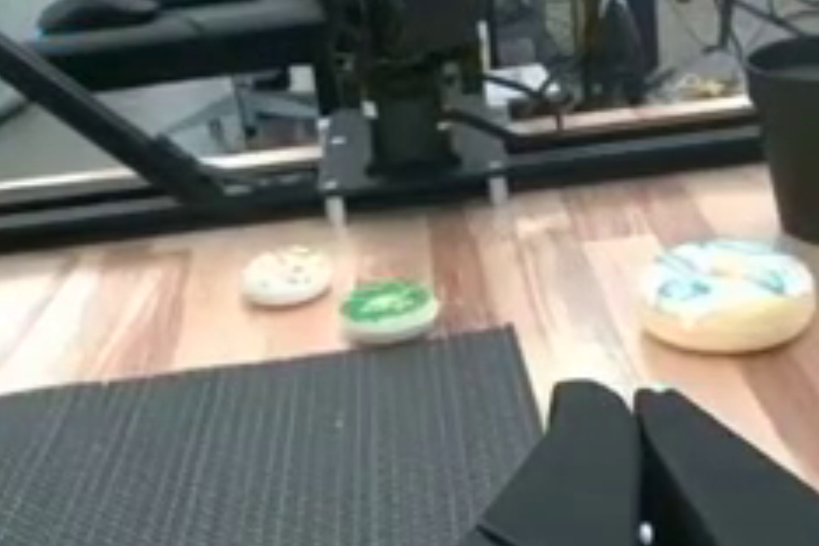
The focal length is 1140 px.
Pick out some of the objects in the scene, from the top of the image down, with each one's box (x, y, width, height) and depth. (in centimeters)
1. white frosted donut: [640, 242, 176, 112]; 50.9 cm
2. white frosted donut: [242, 245, 90, 63]; 64.2 cm

